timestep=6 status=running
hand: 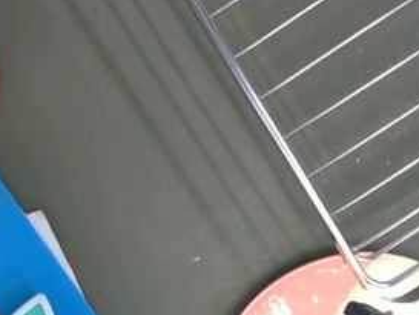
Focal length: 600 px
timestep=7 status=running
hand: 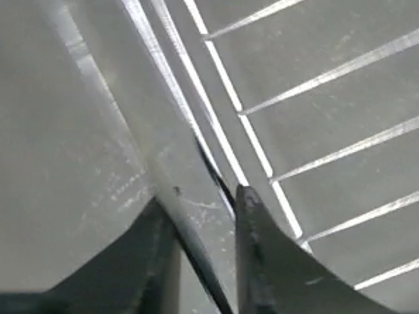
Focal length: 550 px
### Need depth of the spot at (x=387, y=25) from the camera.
21.3 centimetres.

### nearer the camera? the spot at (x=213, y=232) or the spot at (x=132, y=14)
The spot at (x=132, y=14).

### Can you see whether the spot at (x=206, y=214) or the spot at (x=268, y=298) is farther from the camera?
The spot at (x=206, y=214).

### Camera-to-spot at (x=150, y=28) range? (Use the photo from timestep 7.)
21.1 centimetres.

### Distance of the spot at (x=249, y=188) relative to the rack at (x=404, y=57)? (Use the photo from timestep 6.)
13.6 centimetres.

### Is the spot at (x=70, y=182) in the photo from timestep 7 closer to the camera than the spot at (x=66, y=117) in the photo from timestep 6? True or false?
True.

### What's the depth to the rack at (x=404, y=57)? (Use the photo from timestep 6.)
42.8 centimetres.

